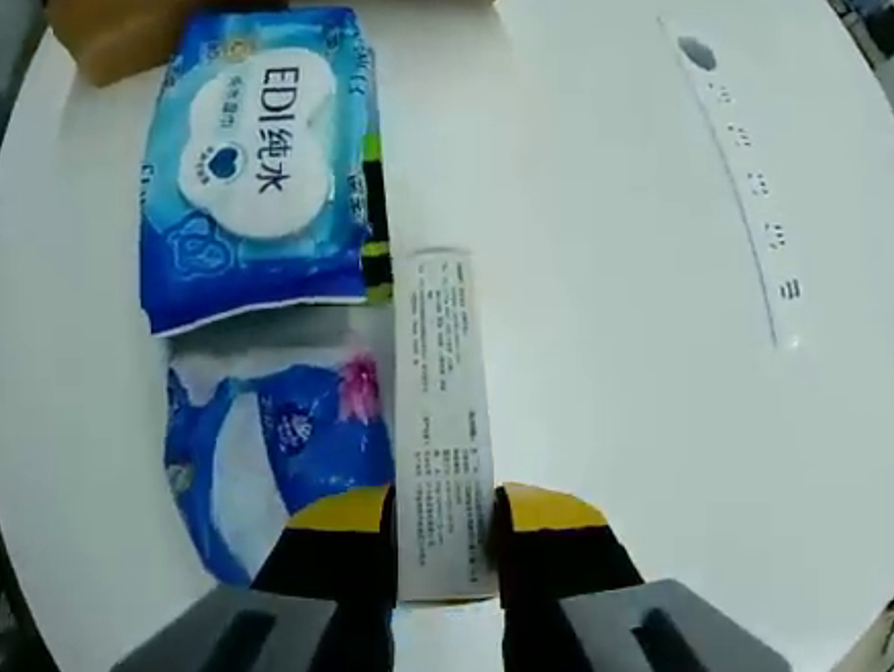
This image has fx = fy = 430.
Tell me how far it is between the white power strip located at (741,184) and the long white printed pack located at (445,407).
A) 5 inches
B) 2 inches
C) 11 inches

C) 11 inches

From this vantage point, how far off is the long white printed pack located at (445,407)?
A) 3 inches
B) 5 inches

B) 5 inches

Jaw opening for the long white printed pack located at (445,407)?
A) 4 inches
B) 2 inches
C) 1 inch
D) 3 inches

C) 1 inch

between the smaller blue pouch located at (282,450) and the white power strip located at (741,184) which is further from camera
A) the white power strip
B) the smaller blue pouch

A) the white power strip

